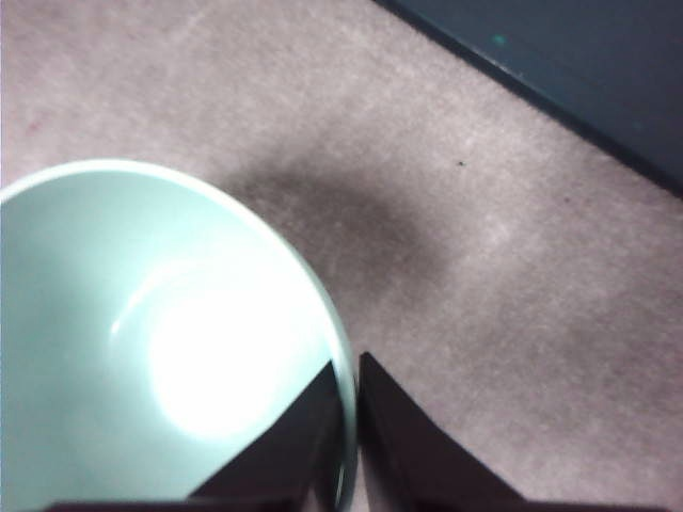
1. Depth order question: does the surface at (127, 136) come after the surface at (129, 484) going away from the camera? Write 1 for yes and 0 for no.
1
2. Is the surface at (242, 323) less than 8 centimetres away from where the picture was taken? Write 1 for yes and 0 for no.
0
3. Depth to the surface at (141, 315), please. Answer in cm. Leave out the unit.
16.2
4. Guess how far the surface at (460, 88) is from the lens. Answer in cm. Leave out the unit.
15.7
